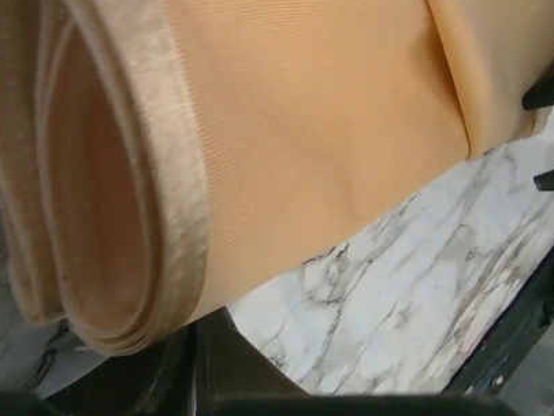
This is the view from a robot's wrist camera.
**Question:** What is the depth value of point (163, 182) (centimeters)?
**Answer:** Around 7.1 centimeters.

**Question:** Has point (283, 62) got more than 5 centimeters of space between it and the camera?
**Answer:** Yes.

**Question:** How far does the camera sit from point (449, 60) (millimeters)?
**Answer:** Around 157 millimeters.

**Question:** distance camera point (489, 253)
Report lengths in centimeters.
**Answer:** Around 32.8 centimeters.

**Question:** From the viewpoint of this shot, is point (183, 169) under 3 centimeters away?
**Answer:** No.

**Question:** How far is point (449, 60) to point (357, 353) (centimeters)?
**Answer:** Around 14.6 centimeters.

